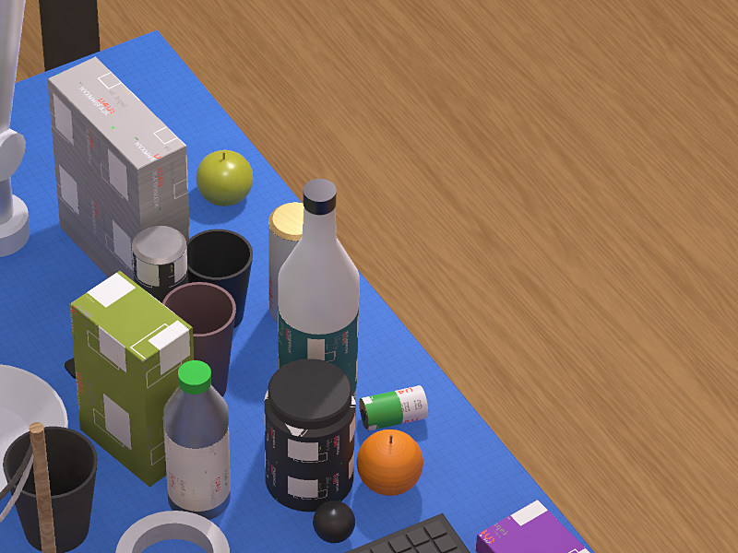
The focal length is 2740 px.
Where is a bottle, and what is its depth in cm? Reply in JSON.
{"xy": [196, 444], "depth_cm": 251.3}
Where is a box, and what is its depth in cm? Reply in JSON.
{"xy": [127, 370], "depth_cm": 252.4}
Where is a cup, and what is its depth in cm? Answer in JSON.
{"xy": [221, 264], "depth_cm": 276.5}
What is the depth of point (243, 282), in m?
2.716
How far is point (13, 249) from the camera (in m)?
2.825
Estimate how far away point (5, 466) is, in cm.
250.9
